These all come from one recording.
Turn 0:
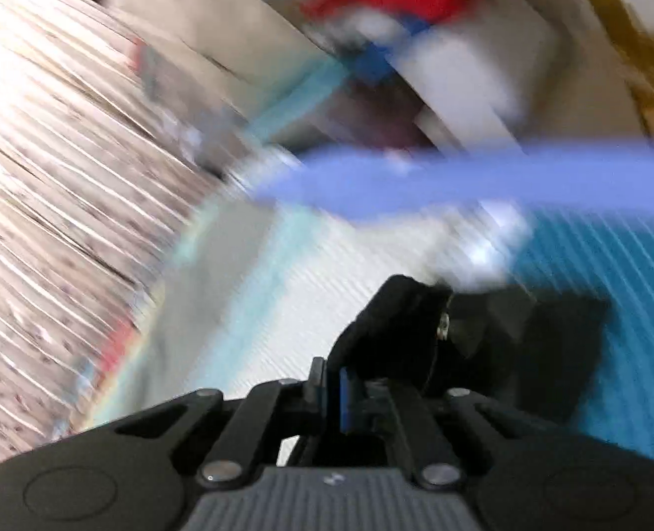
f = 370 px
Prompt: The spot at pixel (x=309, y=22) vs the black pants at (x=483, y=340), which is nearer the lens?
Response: the black pants at (x=483, y=340)

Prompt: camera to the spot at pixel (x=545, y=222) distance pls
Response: 257 millimetres

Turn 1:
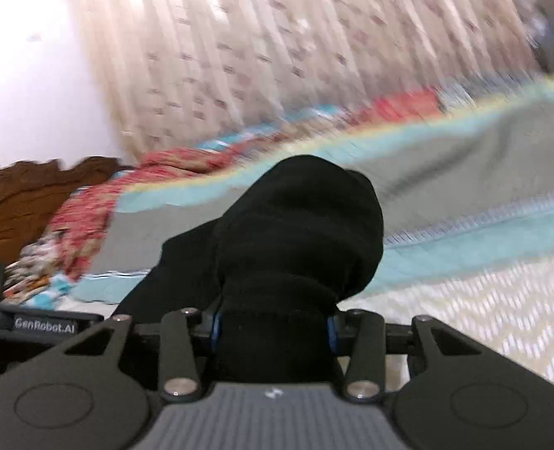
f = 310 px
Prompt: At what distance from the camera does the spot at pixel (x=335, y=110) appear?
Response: 1055 millimetres

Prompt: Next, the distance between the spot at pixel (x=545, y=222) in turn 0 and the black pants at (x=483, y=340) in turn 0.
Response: 108 millimetres

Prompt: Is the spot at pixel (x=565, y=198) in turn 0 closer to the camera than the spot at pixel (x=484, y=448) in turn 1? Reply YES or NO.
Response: NO

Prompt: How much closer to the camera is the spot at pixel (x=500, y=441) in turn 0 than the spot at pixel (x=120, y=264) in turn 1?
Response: 701 millimetres

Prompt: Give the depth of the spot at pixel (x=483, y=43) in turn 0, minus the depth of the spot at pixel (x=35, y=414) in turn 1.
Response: 260 millimetres

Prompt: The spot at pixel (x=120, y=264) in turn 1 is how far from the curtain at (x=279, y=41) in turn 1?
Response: 1011 millimetres

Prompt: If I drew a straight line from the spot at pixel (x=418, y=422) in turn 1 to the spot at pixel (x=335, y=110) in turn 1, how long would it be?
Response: 1123 millimetres

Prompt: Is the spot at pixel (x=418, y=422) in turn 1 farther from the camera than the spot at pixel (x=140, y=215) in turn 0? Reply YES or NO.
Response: NO

